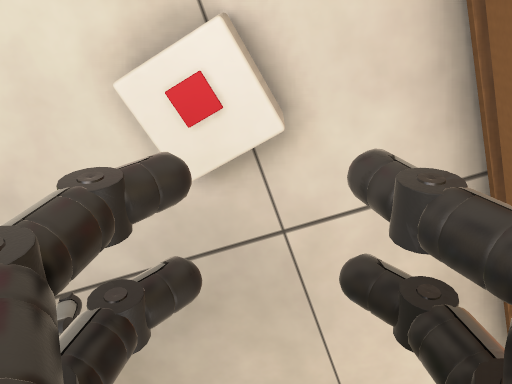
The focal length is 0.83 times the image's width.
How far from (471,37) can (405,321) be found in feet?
1.012

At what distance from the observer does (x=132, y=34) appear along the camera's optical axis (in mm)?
358

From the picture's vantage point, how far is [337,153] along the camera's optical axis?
401mm

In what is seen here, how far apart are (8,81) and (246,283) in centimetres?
30.0

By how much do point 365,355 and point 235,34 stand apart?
15.48 inches

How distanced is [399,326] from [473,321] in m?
0.020

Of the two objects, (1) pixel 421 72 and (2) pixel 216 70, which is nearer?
(2) pixel 216 70

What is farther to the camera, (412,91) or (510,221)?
(412,91)

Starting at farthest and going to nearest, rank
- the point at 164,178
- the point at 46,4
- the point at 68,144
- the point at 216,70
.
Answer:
the point at 68,144, the point at 46,4, the point at 216,70, the point at 164,178

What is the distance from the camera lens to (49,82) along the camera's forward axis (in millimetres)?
376

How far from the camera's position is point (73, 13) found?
351 millimetres

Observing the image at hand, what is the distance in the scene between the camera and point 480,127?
0.389m

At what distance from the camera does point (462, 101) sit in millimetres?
379

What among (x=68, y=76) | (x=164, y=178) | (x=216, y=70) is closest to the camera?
(x=164, y=178)

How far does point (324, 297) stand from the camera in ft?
1.556

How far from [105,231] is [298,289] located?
15.42 inches

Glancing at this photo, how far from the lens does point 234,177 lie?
1.355ft

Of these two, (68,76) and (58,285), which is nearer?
(58,285)

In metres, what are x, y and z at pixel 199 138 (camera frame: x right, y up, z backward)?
(-0.045, 0.043, -0.344)

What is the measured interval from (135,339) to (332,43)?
1.010 ft

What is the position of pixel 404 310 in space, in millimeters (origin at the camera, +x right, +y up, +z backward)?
(42, -33, -120)

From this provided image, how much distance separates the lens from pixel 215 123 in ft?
1.110

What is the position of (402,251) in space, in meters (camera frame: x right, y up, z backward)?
(0.153, -0.062, -0.447)
